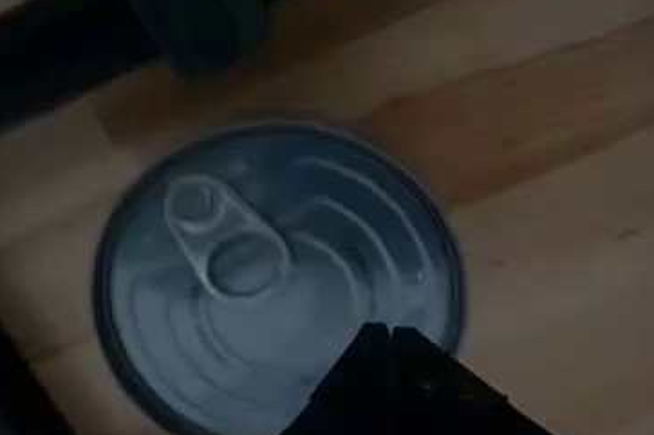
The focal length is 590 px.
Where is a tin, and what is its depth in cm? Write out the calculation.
Pixel: (277, 286)
Endpoints: (107, 362), (425, 194)
Apparent size = sqrt((425 - 107)^2 + (362 - 194)^2) = 360 px
Actual size ≈ 9.2 cm
Distance = focal length * actual size / apparent size = 590 * 9.2 / 360 = 15.1 cm
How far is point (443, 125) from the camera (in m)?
0.150
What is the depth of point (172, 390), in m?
0.148
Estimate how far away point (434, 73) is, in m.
0.145
